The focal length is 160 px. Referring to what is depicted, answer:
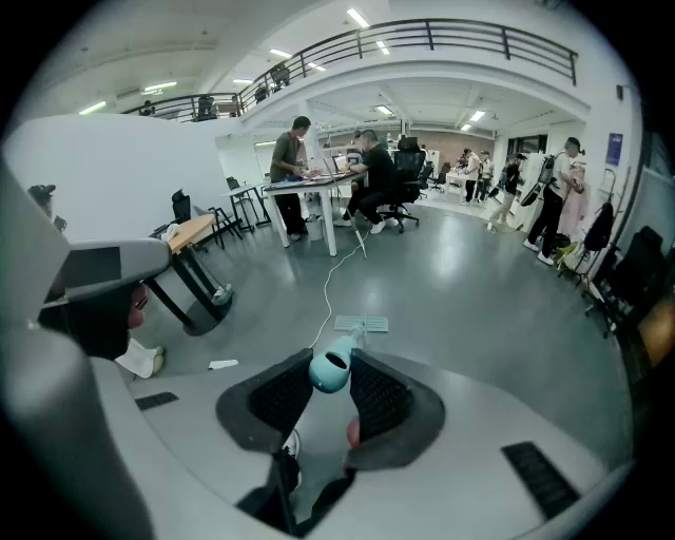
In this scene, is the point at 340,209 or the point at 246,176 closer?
the point at 340,209

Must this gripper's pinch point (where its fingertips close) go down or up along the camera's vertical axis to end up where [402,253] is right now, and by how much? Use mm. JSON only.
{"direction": "up", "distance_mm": 218}

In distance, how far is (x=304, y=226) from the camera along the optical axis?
2.265 meters

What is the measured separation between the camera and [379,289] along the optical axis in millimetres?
1226

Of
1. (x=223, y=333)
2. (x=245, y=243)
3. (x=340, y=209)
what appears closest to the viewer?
(x=223, y=333)

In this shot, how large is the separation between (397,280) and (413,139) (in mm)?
1829

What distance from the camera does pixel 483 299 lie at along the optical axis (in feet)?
3.292

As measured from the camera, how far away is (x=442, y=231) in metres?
1.914

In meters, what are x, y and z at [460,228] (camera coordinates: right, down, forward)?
(1.809, -0.608, 1.975)

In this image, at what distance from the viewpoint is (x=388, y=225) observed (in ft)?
7.063

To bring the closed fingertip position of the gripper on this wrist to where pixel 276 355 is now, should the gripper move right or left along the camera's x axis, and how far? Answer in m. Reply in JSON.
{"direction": "left", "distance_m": 0.368}

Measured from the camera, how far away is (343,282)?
1337 millimetres

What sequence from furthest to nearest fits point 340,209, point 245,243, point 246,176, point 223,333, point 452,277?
point 246,176
point 340,209
point 245,243
point 452,277
point 223,333

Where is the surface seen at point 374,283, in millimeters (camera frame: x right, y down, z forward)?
(306, 113, 1288)

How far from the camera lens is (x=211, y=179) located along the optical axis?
82.09 inches

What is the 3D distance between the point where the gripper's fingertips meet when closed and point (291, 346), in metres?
0.963

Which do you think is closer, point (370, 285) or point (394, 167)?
point (370, 285)

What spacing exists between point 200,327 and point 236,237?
177.2cm

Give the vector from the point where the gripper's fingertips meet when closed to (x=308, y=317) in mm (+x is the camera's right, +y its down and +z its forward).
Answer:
(-199, 288, 976)

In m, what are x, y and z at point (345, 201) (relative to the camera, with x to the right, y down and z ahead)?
(0.158, -1.397, 3.142)

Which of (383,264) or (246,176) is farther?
(246,176)

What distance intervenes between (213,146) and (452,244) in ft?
12.986

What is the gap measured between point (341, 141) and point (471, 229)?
232.63 inches

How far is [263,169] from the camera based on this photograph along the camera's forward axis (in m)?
4.838

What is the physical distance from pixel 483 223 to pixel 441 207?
0.883 meters

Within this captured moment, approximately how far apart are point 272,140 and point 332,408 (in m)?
6.960

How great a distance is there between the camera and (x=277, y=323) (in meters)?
1.069
